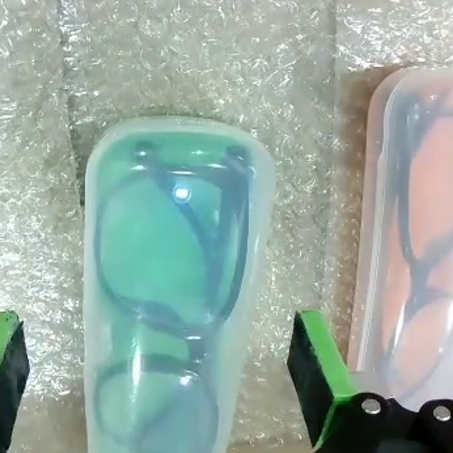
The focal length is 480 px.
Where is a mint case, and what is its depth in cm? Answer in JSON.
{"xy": [172, 300], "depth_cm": 15.3}
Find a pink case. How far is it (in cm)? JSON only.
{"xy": [434, 236], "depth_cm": 16.0}
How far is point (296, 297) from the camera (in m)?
0.19
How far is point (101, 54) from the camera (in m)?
0.15
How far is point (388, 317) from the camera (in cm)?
16.9
